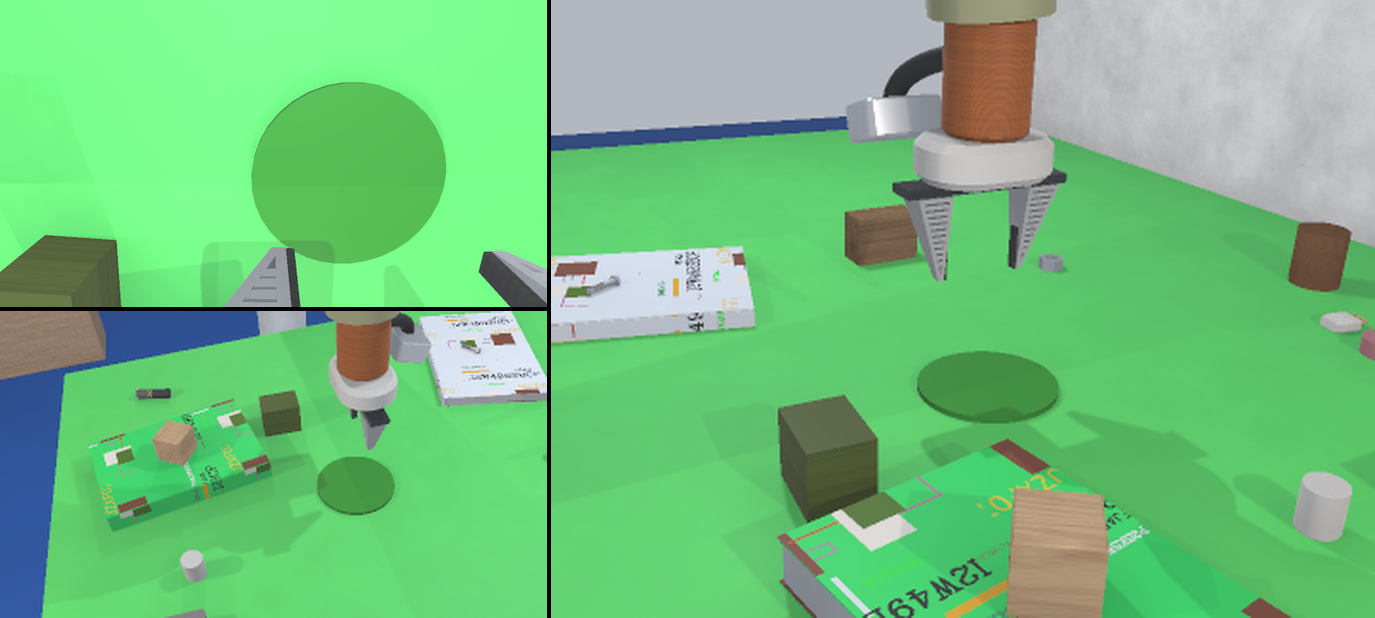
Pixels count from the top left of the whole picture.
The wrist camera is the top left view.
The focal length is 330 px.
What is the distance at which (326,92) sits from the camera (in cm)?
14.6

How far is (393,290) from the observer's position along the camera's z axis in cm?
18.3

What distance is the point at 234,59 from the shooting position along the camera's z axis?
0.478 ft

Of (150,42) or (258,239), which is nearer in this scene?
(150,42)

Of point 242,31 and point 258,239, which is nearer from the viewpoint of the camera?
point 242,31

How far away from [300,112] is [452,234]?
103mm

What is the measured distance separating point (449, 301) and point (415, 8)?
155 millimetres

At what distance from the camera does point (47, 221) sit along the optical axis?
17.0 centimetres

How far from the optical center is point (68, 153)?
0.521 ft

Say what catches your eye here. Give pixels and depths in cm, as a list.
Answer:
- block (63, 274): 14.5 cm
- coaster (348, 172): 15.7 cm

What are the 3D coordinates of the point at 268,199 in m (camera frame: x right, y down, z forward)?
(-0.002, 0.023, 0.162)

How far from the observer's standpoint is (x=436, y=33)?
0.14 meters

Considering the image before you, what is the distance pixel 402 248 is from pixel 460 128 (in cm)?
6.7

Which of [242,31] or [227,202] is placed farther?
[227,202]

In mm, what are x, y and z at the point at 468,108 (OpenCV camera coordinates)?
(89, -20, 152)

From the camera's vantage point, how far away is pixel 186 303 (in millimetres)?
185

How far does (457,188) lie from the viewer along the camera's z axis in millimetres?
164

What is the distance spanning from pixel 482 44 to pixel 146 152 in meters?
0.16
